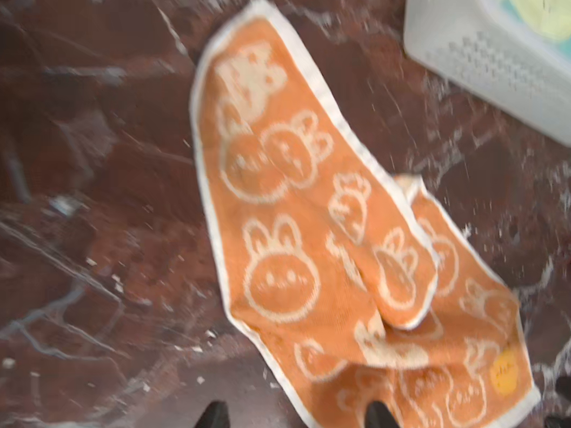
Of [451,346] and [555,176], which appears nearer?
[451,346]

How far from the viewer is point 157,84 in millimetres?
240

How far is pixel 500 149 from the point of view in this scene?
1.269 ft

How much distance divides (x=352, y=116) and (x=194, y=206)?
151 mm

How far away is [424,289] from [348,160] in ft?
0.385

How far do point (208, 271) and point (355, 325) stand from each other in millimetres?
106

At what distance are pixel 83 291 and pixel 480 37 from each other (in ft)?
1.032

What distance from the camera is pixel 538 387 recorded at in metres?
0.364

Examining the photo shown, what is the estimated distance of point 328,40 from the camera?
0.306 metres

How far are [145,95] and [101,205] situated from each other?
0.231 feet

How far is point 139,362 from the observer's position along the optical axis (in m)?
0.213

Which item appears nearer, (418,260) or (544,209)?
(418,260)

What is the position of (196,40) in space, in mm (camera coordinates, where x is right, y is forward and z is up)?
(-61, 255, 112)

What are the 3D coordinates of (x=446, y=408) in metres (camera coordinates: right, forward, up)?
(0.137, 0.304, -0.155)

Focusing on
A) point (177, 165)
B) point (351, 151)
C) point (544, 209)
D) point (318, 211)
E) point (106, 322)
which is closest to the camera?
point (106, 322)

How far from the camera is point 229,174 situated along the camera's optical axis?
246 mm

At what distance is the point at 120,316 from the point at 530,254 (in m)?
0.402

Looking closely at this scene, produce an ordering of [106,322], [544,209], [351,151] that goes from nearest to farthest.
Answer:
[106,322], [351,151], [544,209]

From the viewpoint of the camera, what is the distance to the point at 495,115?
39.1 centimetres

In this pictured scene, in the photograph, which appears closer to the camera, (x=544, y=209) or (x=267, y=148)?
(x=267, y=148)

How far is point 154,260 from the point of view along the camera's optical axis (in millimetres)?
225

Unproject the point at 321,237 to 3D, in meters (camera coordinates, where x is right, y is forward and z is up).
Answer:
(0.026, 0.254, -0.015)

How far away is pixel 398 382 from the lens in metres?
0.274
